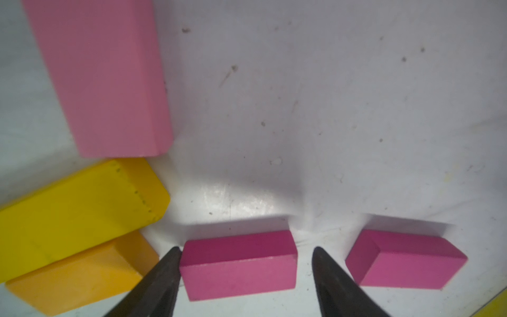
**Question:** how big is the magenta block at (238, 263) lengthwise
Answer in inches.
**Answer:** ~2 inches

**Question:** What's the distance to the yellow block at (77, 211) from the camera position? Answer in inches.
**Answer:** ~3 inches

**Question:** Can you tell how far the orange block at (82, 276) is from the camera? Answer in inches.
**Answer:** ~3 inches

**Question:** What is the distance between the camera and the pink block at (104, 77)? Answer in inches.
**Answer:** ~2 inches

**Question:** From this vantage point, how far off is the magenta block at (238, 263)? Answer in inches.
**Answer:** ~3 inches

